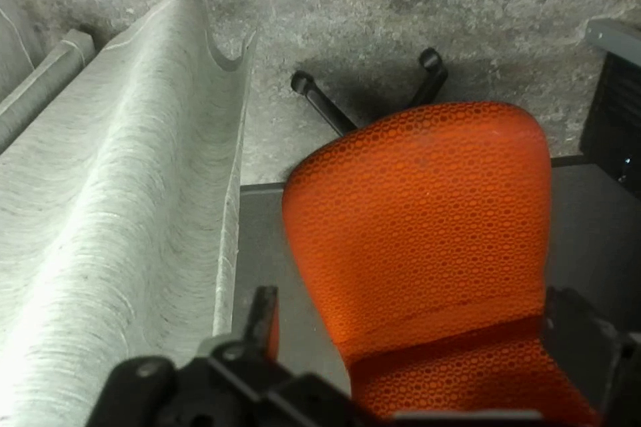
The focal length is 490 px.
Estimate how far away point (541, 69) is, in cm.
135.1
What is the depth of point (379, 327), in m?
1.047
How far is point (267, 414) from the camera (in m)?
0.094
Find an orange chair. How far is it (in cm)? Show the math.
Pixel: (431, 213)
Opposite edges: (311, 298), (545, 258)
Size in the image = √((545 − 311)² + (298 − 258)²) = 237 px
Actual size ≈ 49.0 cm
Depth = focal length × actual size / size in the image = 490 × 49.0 / 237 = 101.3 cm
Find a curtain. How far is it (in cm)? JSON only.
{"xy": [105, 199], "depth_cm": 44.4}
